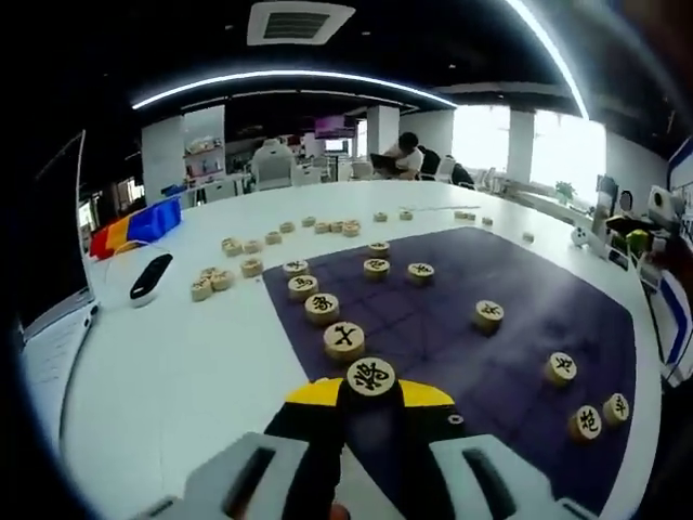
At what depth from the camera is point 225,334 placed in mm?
153

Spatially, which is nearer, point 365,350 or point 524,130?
point 365,350

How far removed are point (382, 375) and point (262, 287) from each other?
0.153 m

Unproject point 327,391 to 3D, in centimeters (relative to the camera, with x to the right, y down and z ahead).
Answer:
(-1.7, 5.2, 9.6)

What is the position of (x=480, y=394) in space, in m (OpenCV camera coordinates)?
(0.071, 0.070, 0.112)

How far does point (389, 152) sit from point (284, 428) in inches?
105.24

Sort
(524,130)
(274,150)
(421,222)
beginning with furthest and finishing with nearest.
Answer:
1. (524,130)
2. (274,150)
3. (421,222)

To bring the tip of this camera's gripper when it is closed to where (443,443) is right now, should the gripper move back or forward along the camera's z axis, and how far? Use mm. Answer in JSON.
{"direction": "back", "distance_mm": 71}

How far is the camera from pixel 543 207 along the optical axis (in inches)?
68.33

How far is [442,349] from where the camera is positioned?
0.483 ft

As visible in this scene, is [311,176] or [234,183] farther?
[311,176]

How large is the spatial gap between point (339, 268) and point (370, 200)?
1.304 feet

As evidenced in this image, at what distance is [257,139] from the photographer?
14.243ft

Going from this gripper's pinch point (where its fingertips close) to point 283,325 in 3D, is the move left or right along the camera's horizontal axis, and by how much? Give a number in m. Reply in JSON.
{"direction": "left", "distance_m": 0.059}

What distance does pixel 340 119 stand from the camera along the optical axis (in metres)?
2.617

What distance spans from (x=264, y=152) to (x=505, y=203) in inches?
95.60

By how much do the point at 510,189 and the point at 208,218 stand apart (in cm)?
516.2

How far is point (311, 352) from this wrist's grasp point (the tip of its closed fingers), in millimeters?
38

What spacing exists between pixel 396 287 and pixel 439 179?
3.669 m

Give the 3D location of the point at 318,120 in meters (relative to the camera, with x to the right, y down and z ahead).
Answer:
(-0.628, -2.237, 2.634)

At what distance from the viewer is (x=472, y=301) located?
0.645 feet

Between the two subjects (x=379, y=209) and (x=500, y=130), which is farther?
(x=500, y=130)

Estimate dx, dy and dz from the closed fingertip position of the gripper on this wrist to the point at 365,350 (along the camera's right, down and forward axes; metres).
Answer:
(0.004, -0.003, 0.023)

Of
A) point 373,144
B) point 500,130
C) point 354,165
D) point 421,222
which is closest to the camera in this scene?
point 421,222

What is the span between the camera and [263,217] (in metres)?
0.454

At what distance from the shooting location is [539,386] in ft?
0.355

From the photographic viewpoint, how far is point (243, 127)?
4.015 m
